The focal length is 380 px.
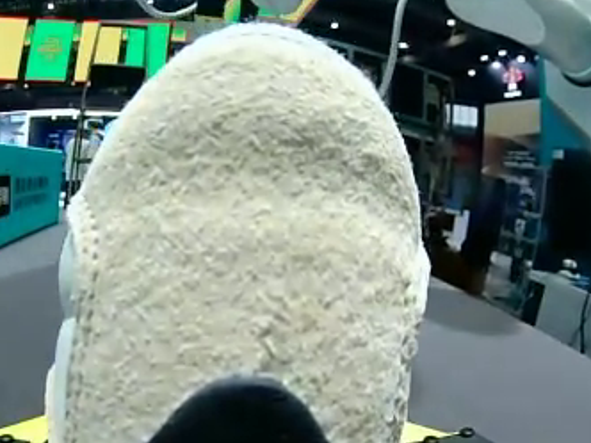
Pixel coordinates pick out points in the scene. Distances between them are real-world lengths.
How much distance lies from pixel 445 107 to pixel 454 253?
4.146 ft

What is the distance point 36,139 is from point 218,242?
5766mm

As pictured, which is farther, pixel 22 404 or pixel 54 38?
pixel 54 38

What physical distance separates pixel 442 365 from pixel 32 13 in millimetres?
6458

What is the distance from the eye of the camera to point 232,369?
1.91 inches

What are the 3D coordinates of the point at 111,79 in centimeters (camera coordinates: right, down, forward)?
(-120.2, -102.7, 224.0)

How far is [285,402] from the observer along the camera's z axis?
1.85 inches

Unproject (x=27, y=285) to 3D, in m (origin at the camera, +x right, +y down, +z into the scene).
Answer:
(-0.231, 0.049, 0.264)

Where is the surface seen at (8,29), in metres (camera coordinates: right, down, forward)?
(-4.103, -3.217, 3.958)

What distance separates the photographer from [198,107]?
5.6 cm

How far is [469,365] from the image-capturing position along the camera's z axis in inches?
9.15

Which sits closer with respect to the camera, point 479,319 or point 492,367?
point 492,367

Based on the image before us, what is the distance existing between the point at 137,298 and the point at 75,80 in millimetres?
5803

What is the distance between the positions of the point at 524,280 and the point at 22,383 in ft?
7.56

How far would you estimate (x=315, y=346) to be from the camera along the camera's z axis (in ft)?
0.17

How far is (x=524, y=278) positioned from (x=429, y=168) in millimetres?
1165

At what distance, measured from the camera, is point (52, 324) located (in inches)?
7.92

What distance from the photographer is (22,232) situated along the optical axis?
0.45 metres

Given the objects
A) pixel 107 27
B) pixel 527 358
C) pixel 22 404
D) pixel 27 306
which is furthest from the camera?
pixel 107 27

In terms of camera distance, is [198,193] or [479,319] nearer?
[198,193]

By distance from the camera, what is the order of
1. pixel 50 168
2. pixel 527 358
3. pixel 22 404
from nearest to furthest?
pixel 22 404 → pixel 527 358 → pixel 50 168

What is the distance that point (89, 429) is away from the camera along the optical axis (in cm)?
4.3

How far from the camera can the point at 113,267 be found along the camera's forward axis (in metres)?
0.05
